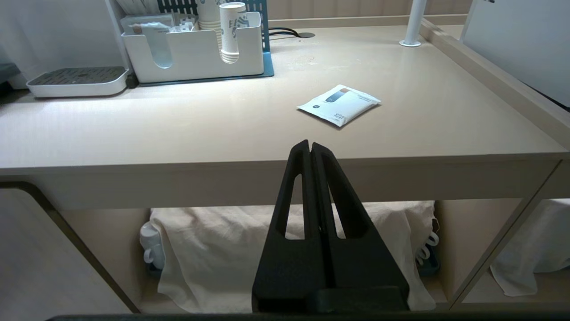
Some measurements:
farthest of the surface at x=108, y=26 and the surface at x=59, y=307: the surface at x=59, y=307
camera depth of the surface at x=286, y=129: 47.6 centimetres
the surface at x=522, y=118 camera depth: 47.8 centimetres
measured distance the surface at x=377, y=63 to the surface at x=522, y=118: 31.6 centimetres
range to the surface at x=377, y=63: 68.5 centimetres
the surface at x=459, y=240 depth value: 67.7 centimetres
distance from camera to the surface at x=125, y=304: 69.9 centimetres
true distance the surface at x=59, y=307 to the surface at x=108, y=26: 67.0 centimetres
